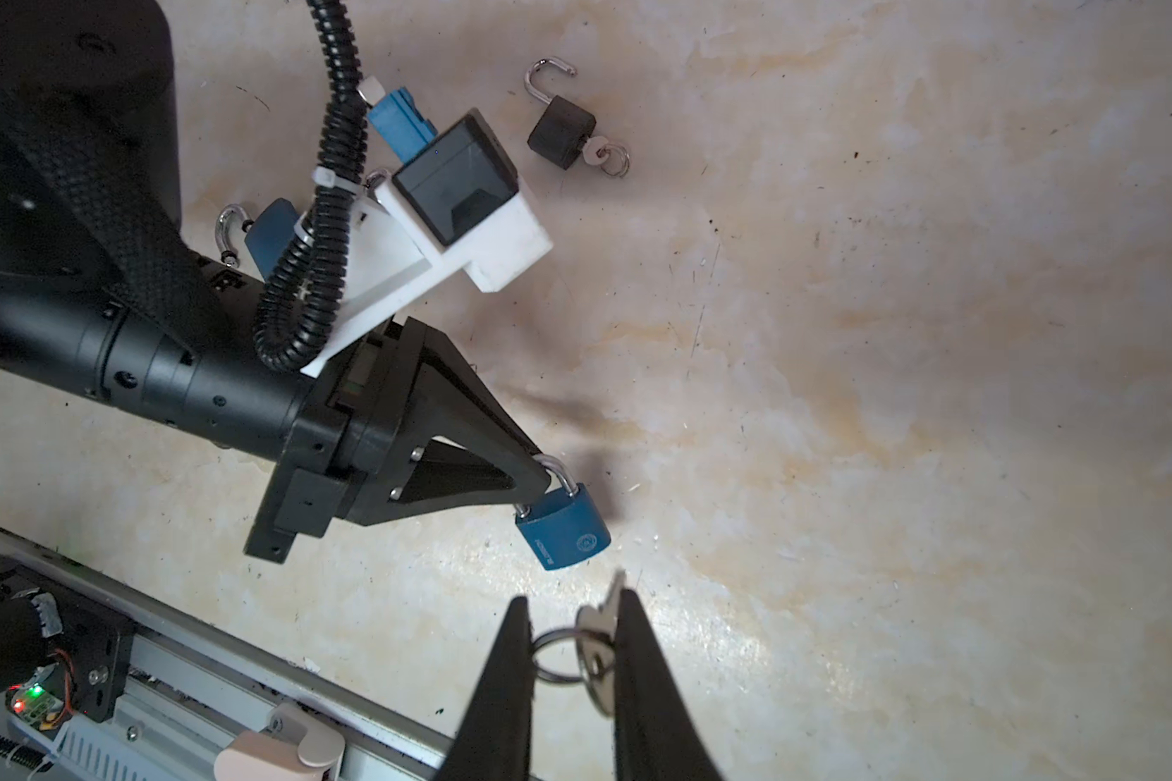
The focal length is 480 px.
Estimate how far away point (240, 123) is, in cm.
37.8
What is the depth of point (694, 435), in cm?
24.5
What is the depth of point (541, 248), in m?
0.153
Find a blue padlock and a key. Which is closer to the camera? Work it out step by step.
Blue padlock: pixel (565, 533), depth ≈ 22.2 cm
Key: pixel (600, 625), depth ≈ 8.8 cm
Compare the depths: 8.8 < 22.2
Closer to the camera: key
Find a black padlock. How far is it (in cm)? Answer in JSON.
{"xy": [561, 135], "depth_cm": 27.0}
